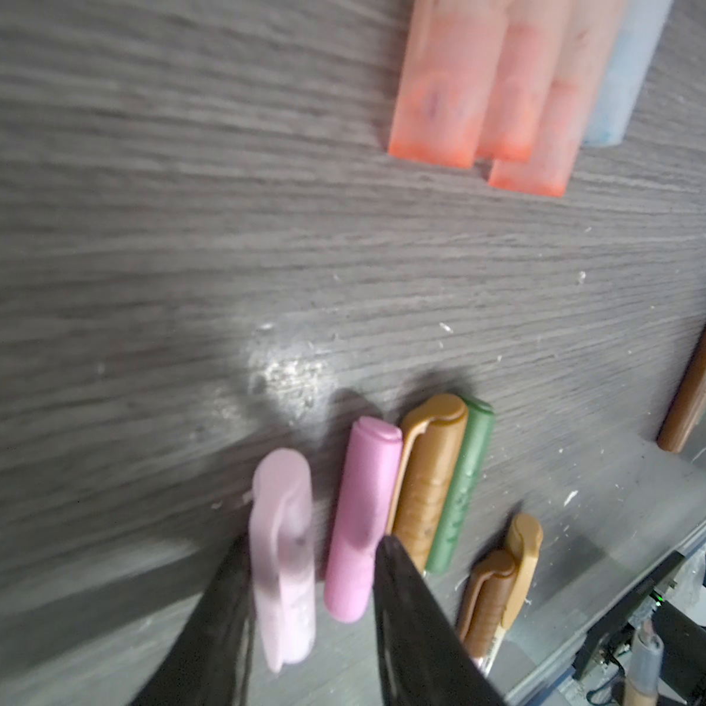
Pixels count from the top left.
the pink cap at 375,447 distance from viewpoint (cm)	9
